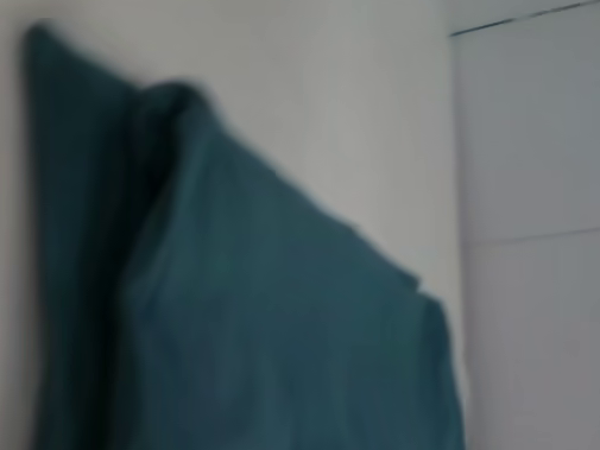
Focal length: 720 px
the surface at (376, 209) distance to camera:
626 millimetres.
the surface at (376, 209) ↔ the surface at (65, 387) distance:
420 millimetres.
nearer the camera, the surface at (594, 125) or the surface at (64, 342):
The surface at (64, 342).
which farther the surface at (444, 164) vs the surface at (125, 114):
The surface at (444, 164).
